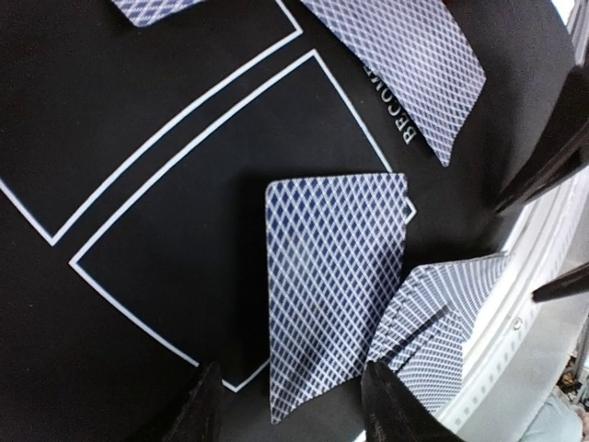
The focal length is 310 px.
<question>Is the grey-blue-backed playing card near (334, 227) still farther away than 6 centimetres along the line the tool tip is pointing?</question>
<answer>no</answer>
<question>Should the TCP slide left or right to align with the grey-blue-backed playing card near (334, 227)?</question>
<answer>I'd say right.</answer>
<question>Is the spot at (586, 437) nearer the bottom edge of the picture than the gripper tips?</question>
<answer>Yes.</answer>
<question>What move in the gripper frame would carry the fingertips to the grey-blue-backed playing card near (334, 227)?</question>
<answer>It's 1.3 centimetres right, 4.2 centimetres up and 2.4 centimetres forward in the gripper's frame.</answer>
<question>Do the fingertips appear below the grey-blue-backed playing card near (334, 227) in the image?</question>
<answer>Yes.</answer>
